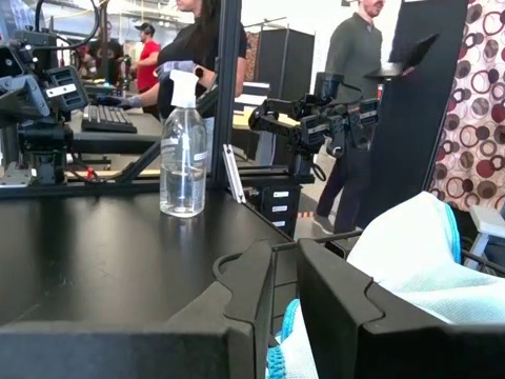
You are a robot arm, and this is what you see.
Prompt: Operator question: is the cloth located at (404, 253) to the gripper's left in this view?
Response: No

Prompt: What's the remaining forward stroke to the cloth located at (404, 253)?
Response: I'd say 5.8 in.

